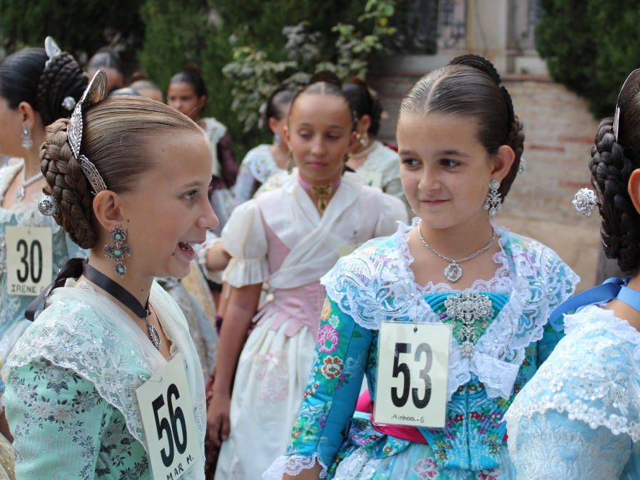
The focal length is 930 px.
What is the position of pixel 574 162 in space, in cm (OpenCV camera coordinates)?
(225, -69, 830)

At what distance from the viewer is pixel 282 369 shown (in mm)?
3794

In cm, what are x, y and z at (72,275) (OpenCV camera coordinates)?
(-58, 8, 218)

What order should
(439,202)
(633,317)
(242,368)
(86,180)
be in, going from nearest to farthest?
(633,317), (86,180), (439,202), (242,368)

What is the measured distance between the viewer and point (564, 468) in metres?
1.60

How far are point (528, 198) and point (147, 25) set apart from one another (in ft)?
16.8

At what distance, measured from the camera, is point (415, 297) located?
2469 mm

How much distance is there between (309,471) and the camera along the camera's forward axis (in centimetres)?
242

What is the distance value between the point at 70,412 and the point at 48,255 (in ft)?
6.85

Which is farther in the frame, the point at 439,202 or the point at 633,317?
the point at 439,202

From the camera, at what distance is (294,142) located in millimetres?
4042

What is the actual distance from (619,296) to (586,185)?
6.71 m

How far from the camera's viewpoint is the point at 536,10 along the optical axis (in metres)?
8.89

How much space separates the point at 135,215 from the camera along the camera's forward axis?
210 centimetres

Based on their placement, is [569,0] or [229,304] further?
[569,0]

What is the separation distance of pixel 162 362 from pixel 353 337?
550 millimetres

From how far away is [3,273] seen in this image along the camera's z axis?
3.99 metres

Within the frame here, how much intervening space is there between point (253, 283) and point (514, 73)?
220 inches

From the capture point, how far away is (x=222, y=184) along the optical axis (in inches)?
285

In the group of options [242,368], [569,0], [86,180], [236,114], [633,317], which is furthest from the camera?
[236,114]

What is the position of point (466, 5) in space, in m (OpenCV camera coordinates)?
(1.44, -2.30, 9.17)

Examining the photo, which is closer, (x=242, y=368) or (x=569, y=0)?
(x=242, y=368)

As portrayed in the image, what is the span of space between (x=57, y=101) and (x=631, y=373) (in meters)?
2.99
